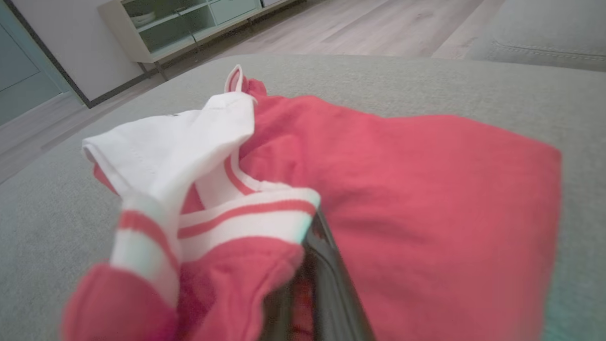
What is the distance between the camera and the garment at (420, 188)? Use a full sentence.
The distance between the lens and the garment at (420, 188) is 0.094 metres.
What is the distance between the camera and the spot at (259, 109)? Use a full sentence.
The distance between the lens and the spot at (259, 109) is 0.147 metres.
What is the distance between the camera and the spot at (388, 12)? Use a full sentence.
The distance between the lens and the spot at (388, 12) is 1.788 metres.
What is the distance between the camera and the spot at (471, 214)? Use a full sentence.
The distance between the lens and the spot at (471, 214) is 0.081 metres.
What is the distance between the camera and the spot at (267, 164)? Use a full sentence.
The distance between the lens and the spot at (267, 164) is 0.118 metres.
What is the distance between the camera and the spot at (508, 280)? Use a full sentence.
The distance between the lens and the spot at (508, 280) is 0.066 metres.
